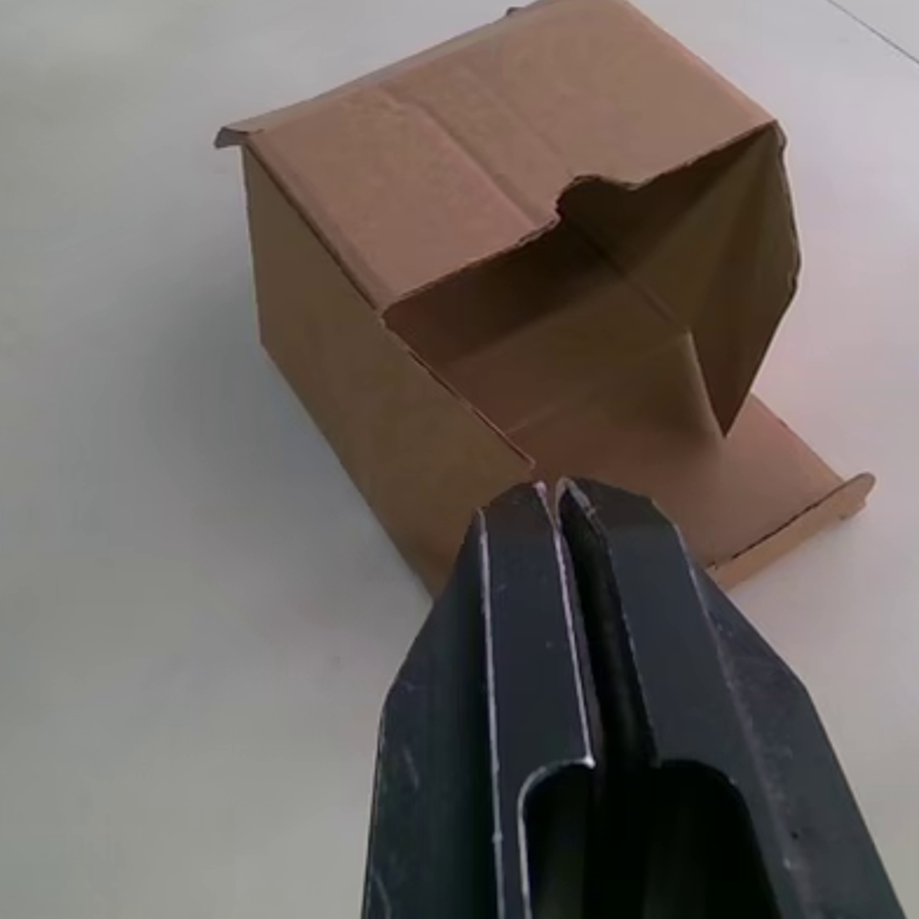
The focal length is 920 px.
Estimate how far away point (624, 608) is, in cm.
6.8
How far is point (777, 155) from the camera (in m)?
0.202
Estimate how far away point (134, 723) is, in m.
0.207
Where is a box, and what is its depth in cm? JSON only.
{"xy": [523, 235], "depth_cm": 18.7}
